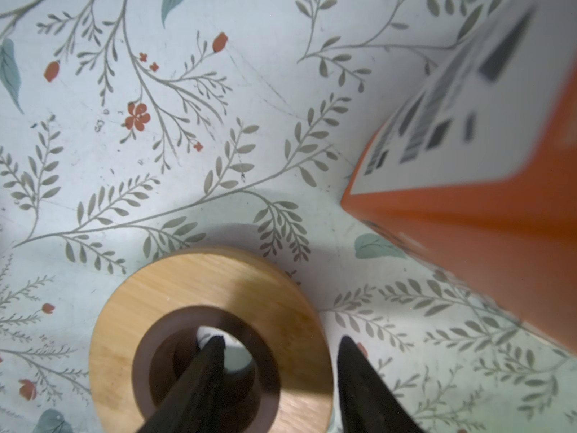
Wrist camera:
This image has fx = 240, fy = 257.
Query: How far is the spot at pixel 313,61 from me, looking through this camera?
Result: It's roughly 0.11 m from the lens.
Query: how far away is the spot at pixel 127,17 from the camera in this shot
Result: The spot at pixel 127,17 sits about 0.11 m away.
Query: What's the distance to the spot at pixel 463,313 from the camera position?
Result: 0.11 m, roughly.
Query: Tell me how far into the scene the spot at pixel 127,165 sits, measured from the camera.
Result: I'd estimate 0.12 m.
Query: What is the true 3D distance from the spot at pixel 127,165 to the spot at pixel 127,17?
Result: About 0.06 m, straight-line.
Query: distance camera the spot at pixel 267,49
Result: It's about 0.11 m away.
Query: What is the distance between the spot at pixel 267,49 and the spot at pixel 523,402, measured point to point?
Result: Just about 0.19 m.
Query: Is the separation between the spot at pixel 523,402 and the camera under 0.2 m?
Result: Yes.
